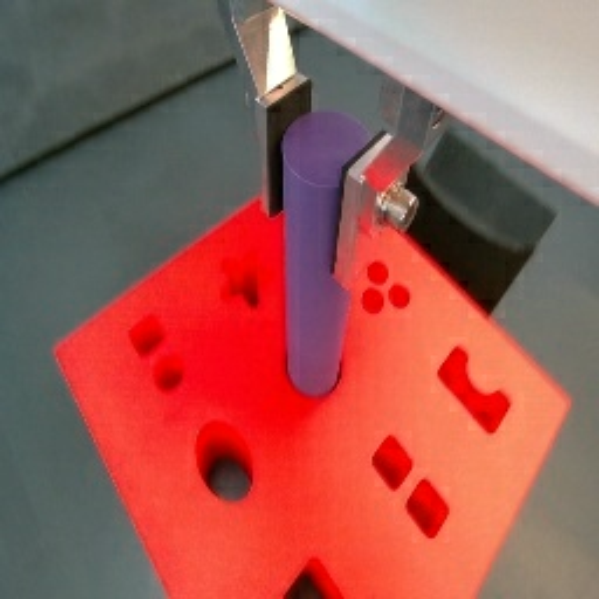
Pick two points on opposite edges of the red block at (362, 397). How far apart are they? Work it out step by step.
Physical span ≈ 22.5 cm
Endpoints: (151, 554), (478, 312)
Apparent span = sqrt((478 - 151)^2 + (554 - 312)^2) = 407 px
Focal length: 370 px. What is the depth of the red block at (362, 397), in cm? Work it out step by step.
Depth = focal length * physical span / apparent span = 370 * 22.5 / 407 = 20.5 cm
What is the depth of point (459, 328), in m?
0.24
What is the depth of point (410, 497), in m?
0.21
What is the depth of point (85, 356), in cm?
21.5
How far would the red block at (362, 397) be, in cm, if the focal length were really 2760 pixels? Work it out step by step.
Depth = focal length * physical span / apparent span = 2760 * 22.5 / 407 = 152.6 cm
